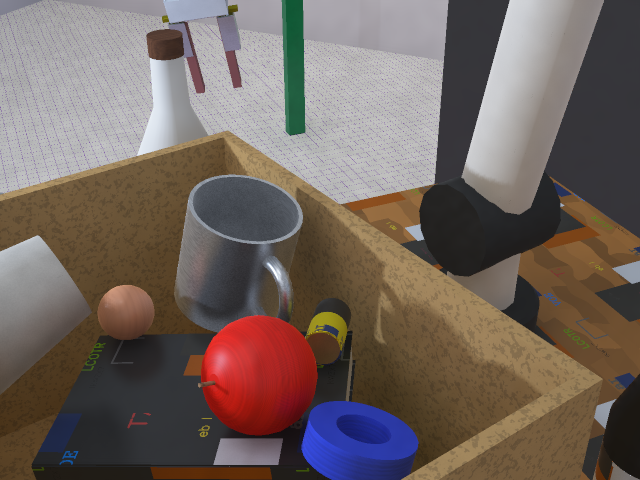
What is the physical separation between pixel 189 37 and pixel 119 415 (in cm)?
69.9

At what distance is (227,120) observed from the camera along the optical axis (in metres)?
3.053

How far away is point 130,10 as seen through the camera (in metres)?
4.243

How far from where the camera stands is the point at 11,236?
627 mm

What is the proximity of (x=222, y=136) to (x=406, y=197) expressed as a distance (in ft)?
1.353

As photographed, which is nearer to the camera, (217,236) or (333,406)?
(333,406)

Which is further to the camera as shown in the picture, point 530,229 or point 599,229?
point 599,229

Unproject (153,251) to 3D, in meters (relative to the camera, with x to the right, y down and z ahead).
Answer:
(-0.145, 0.010, 0.712)

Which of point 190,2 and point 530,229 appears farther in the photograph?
point 190,2

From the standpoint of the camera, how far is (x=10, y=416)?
0.698m

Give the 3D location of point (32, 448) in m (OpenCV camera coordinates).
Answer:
(-0.243, 0.176, 0.690)

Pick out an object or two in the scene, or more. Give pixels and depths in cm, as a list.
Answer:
- mug (232,265): 56.2 cm
- battery (328,330): 53.1 cm

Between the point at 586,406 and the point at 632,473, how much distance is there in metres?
0.109

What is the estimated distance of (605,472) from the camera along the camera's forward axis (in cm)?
53.8

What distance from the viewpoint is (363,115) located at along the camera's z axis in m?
3.085

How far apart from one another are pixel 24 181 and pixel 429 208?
2.161m

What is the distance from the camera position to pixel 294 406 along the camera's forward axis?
466mm

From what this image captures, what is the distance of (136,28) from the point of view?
4.014 m
